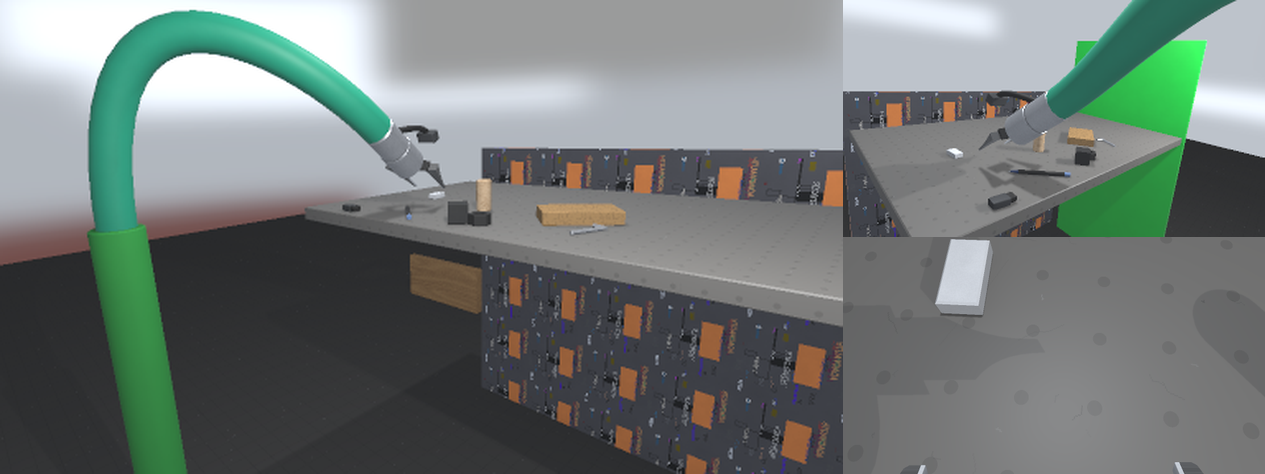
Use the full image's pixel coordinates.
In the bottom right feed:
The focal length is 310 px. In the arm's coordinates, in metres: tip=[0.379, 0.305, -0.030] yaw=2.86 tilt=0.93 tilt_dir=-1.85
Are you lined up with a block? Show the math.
Block: pixel (965, 277)
Going straight down, the gripper lands at: (1050, 465)
Gap right in the image: about -0.041 m
Gap up in the image: about 0.089 m
Image right, in the arm's axes = (cos(yaw), sin(yaw)) = (cos(2.86), sin(2.86)) = (-0.961, 0.278)
Image up, in the arm's axes = (-sin(yaw), cos(yaw)) = (-0.278, -0.961)
Move = gap right * image right + gap up * image up = -0.041 * (-0.961, 0.278) + 0.089 * (-0.278, -0.961) = (0.015, -0.097) m
Target = tip + move = (0.379, 0.305) + (0.015, -0.097) = (0.394, 0.208) m
Distance to move = sqrt(0.015^2 + (-0.097)^2) = 0.098 m
Lined up (within 0.02 m)? 0.098 >= 0.02, so no
